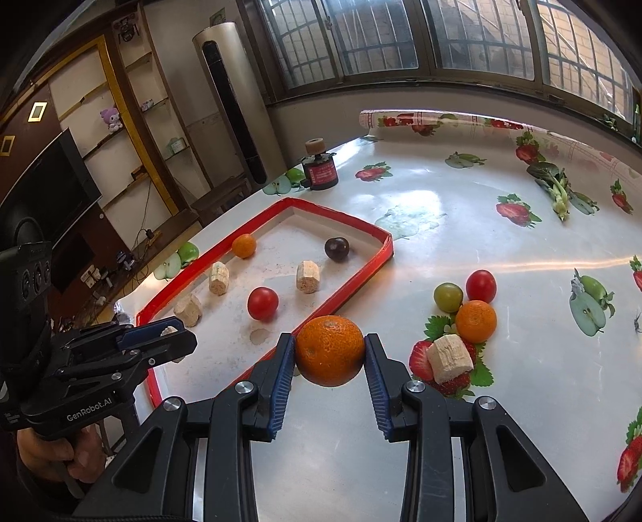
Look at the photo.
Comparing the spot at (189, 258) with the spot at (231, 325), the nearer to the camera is the spot at (231, 325).
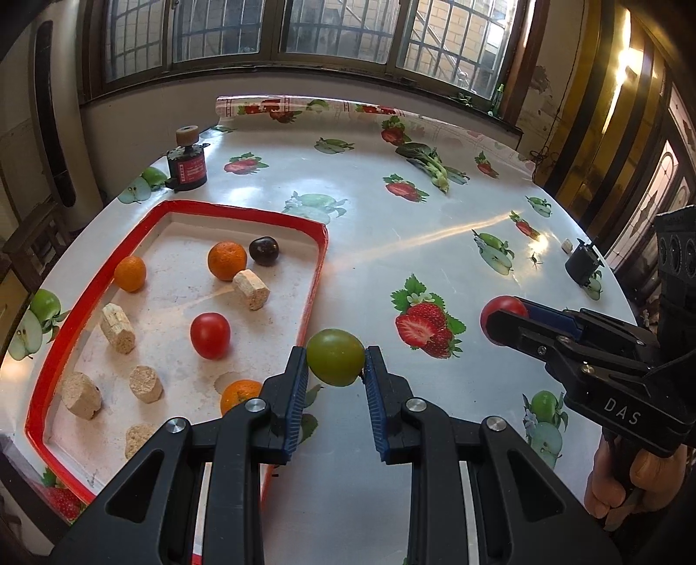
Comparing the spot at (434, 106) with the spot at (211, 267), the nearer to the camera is the spot at (211, 267).
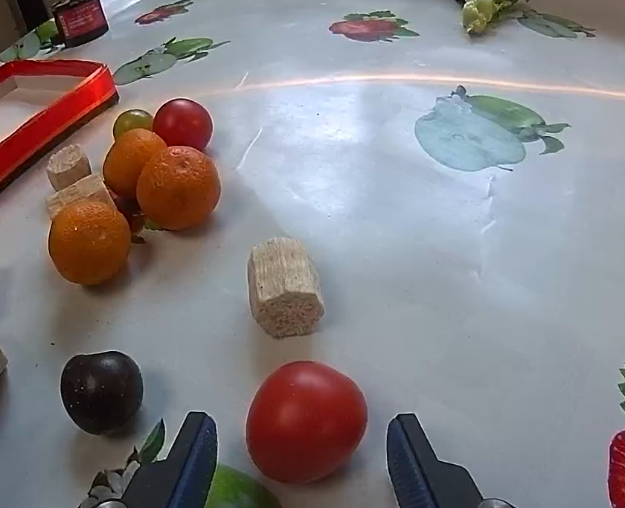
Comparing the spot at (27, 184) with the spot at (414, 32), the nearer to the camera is the spot at (27, 184).
